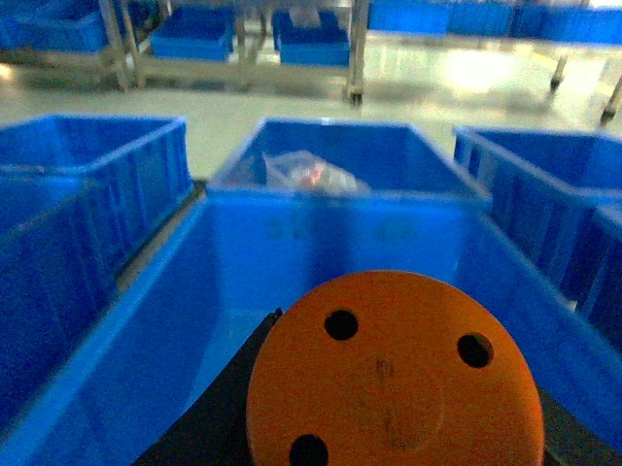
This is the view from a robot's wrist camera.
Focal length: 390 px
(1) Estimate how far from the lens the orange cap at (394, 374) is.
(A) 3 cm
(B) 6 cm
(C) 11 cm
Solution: B
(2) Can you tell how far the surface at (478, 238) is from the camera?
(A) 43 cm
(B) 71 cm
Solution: A
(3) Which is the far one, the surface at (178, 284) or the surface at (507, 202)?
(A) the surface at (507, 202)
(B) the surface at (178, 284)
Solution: A
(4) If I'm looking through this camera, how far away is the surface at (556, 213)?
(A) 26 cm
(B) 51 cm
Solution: B
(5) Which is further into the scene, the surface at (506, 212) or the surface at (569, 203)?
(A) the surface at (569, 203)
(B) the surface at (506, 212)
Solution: B
